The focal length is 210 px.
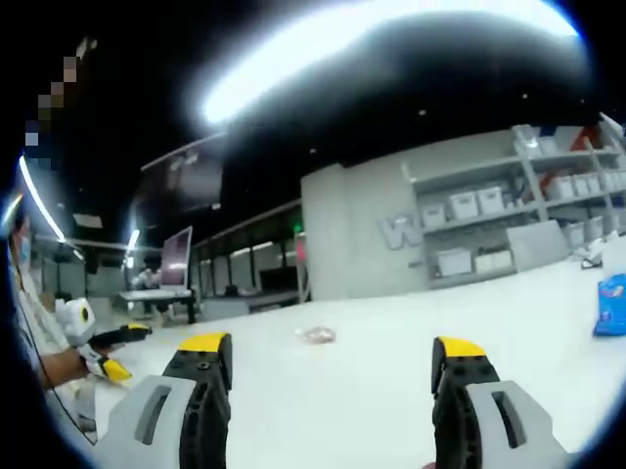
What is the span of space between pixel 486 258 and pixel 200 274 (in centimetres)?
569.4

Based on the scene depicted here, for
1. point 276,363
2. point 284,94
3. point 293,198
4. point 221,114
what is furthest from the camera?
point 293,198

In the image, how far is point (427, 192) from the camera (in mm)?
2673

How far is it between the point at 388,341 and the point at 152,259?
482.5 cm

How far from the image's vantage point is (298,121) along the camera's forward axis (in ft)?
8.334

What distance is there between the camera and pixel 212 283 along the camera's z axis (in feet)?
14.307

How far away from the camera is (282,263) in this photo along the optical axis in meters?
3.978

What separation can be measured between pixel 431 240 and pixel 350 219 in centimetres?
136.1

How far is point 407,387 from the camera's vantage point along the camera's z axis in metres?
0.191

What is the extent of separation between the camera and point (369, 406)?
0.167 meters

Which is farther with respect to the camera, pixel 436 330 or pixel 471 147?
pixel 471 147

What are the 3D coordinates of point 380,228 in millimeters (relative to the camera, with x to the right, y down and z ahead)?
(832, -208, 3230)

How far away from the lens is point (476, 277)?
2.032 metres

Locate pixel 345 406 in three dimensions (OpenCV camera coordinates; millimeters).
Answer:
(20, 182, 173)

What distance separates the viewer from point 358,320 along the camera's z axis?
620mm

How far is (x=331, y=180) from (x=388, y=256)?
158.8 centimetres

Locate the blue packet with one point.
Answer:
(610, 305)
